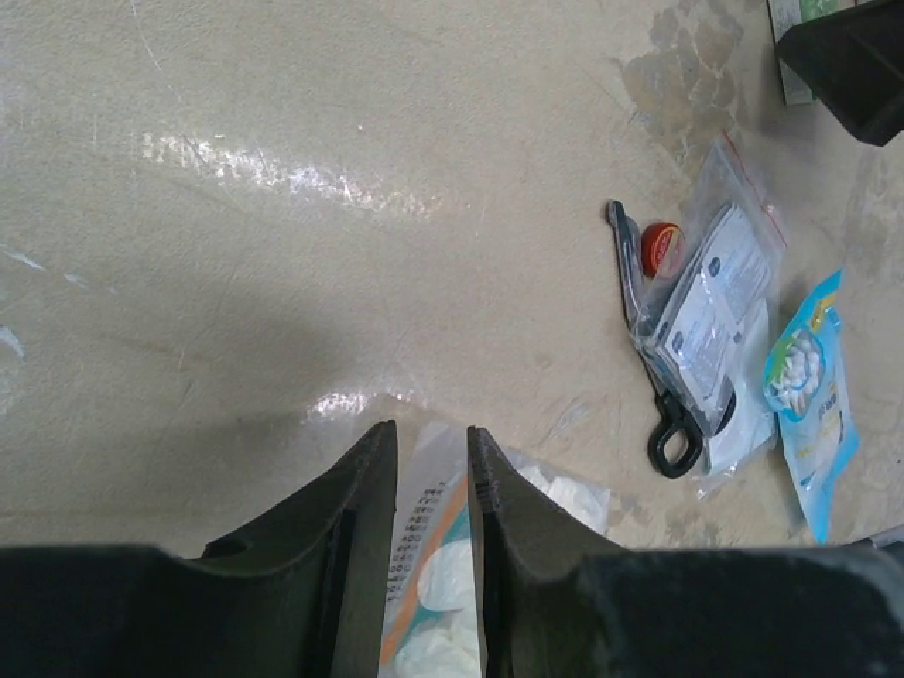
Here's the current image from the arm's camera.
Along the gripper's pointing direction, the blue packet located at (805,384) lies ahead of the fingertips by 4in.
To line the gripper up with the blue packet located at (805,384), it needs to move 8in to the right.
